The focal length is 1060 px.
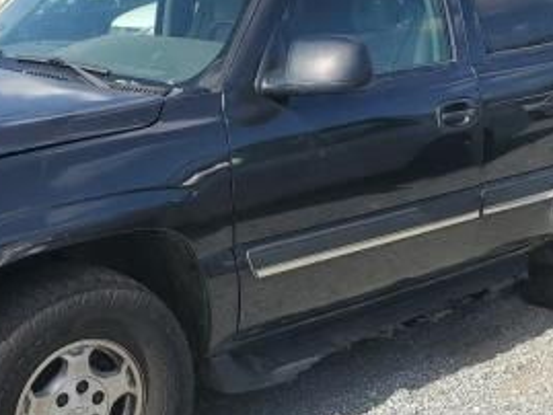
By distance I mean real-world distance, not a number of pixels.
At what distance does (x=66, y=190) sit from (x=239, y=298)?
815 mm

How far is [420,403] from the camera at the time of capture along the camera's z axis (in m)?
4.39

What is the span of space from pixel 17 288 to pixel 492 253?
232cm

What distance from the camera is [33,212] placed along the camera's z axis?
3039 mm

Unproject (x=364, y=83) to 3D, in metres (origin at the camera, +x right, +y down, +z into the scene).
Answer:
(0.29, -0.41, 3.59)

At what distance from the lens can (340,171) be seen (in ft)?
12.7

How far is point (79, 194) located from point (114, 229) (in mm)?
164

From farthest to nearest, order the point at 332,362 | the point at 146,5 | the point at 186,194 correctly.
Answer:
the point at 332,362 > the point at 146,5 > the point at 186,194

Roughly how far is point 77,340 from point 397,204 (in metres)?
1.47

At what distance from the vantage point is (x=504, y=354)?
4940 millimetres

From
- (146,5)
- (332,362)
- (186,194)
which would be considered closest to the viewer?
(186,194)

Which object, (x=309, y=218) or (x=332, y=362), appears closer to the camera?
(x=309, y=218)

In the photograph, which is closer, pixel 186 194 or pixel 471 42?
pixel 186 194

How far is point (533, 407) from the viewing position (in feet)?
14.4

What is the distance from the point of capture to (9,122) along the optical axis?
3185mm

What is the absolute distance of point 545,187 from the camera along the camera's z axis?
189 inches

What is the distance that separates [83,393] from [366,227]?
129cm

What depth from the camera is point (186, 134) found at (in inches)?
135

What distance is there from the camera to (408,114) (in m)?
4.09

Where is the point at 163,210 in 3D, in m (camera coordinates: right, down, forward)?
(-0.36, 0.01, 3.34)

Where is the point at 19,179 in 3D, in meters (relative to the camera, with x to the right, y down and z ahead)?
(-0.75, -0.08, 3.04)

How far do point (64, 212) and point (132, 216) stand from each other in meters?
0.24

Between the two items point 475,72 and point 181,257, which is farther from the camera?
point 475,72
